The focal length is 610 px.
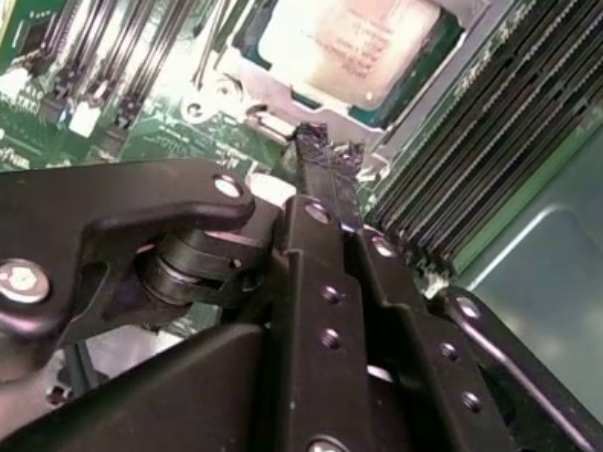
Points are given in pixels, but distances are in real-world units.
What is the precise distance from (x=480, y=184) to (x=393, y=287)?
112 mm

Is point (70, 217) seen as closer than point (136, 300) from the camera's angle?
Yes

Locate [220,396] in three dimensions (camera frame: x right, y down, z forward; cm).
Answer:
(-1.0, 2.1, 7.3)

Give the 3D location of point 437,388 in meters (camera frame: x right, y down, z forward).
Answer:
(0.019, 0.022, 0.085)

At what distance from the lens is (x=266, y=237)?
4.58 inches

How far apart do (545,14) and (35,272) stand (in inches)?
6.56

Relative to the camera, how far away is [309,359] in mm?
77

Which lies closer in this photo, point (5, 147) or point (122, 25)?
point (122, 25)

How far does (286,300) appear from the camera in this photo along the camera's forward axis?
0.291 ft

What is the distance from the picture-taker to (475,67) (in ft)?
0.63

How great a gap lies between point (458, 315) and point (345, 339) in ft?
0.13

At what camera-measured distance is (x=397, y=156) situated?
0.679 ft

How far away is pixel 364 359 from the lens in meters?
0.08

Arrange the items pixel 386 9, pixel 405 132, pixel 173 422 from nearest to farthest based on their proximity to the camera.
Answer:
1. pixel 173 422
2. pixel 386 9
3. pixel 405 132

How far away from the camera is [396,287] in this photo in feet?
0.37

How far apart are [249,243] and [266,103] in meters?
0.09

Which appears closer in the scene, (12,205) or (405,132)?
(12,205)

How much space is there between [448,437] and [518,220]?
15.8cm

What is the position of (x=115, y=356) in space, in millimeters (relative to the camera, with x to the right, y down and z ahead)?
(-87, 61, 278)

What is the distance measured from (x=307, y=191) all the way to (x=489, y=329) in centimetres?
4.7

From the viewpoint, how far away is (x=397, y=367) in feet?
0.32

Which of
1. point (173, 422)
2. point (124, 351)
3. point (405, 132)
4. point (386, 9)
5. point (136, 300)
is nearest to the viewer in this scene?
point (173, 422)

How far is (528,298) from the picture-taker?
0.20m
